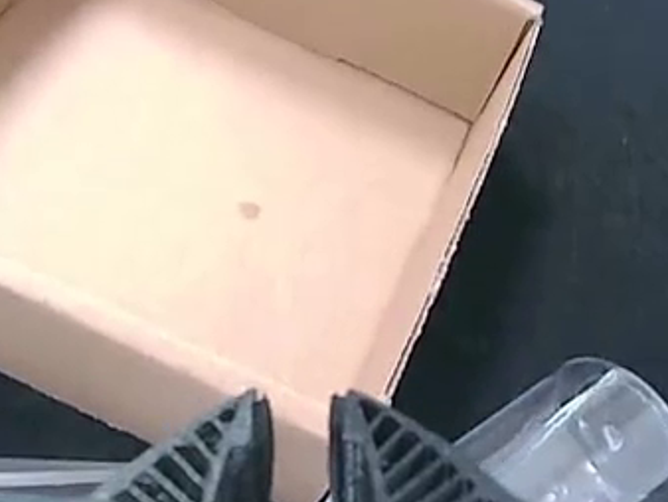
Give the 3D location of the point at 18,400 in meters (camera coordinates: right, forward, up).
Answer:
(-0.077, 0.219, -0.036)

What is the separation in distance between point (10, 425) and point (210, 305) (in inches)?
2.27

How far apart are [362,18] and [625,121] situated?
10.0cm

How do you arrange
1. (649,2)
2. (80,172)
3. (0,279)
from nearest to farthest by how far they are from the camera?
(0,279) < (80,172) < (649,2)

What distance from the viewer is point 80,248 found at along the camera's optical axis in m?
0.242

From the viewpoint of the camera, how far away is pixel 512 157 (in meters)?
0.292

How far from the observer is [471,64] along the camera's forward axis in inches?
10.85

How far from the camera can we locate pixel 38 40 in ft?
0.900

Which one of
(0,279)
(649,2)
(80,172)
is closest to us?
(0,279)

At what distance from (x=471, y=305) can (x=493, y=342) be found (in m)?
0.013

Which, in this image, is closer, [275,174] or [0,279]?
[0,279]

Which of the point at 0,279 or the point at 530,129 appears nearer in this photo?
the point at 0,279

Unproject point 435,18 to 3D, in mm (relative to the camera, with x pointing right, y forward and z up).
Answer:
(31, 270, 70)

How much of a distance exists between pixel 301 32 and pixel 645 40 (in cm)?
13.3

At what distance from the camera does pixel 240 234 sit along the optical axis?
25.4 centimetres

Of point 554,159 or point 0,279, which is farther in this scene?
point 554,159

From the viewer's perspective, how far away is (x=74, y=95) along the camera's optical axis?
0.875 ft

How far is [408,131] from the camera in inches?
11.24

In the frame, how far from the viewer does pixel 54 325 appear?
0.604 feet

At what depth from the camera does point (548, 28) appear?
0.326 metres

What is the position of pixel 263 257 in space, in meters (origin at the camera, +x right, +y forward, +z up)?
(-0.020, 0.252, -0.002)
